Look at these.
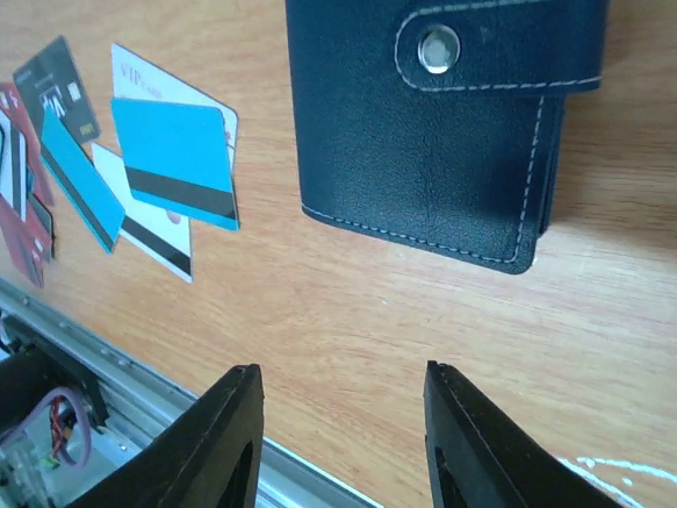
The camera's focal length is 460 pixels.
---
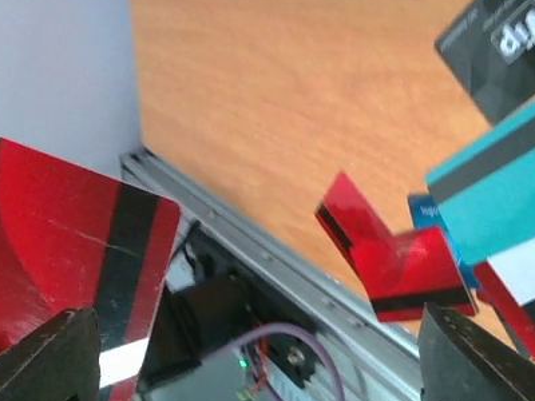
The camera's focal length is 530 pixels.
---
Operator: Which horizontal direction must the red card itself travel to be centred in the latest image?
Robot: right
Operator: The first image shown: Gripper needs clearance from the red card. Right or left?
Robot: right
